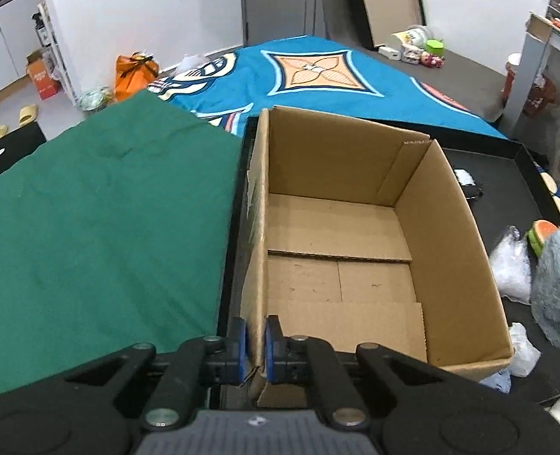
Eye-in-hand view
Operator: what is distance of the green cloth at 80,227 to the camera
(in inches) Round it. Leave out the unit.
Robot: 12
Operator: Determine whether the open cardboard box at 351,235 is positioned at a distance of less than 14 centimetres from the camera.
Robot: No.
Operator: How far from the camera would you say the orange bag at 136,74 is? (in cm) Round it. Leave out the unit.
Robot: 109
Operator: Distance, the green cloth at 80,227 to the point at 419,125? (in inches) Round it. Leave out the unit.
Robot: 17
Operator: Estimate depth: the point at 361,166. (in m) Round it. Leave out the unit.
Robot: 0.27
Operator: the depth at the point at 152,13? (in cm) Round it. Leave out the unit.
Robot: 112
